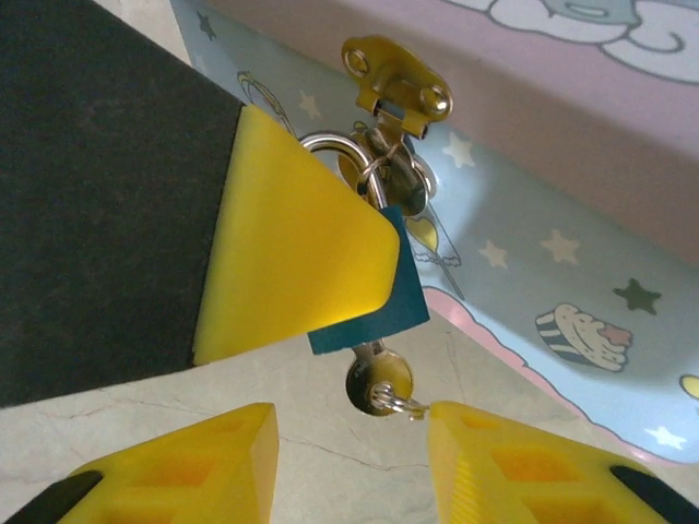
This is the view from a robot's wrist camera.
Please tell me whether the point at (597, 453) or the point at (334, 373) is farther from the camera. The point at (334, 373)
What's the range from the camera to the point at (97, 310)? 51 millimetres
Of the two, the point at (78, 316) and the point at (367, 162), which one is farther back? The point at (367, 162)
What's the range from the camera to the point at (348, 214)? 68 millimetres
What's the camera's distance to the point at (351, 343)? 82 millimetres
